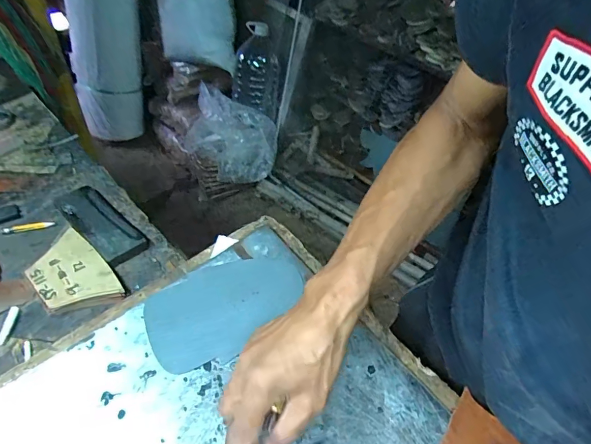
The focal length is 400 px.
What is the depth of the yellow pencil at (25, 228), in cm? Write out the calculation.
Edge pixels: (1, 231), (55, 223)
Actual size across the line of sight: about 7.1 cm
Size in the image = sqrt((55 - 1)^2 + (231 - 223)^2) = 55 px
Depth = focal length * actual size / size in the image = 400 * 7.1 / 55 = 51.6 cm
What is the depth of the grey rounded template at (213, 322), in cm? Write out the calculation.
Edge pixels: (152, 352), (297, 269)
Actual size across the line of sight: about 17.5 cm
Size in the image = sqrt((297 - 152)^2 + (352 - 269)^2) = 167 px
Depth = focal length * actual size / size in the image = 400 * 17.5 / 167 = 41.9 cm
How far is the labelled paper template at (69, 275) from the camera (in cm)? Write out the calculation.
Edge pixels: (66, 229), (124, 296)
Actual size across the line of sight: about 10.2 cm
Size in the image = sqrt((124 - 66)^2 + (296 - 229)^2) = 89 px
Depth = focal length * actual size / size in the image = 400 * 10.2 / 89 = 45.8 cm
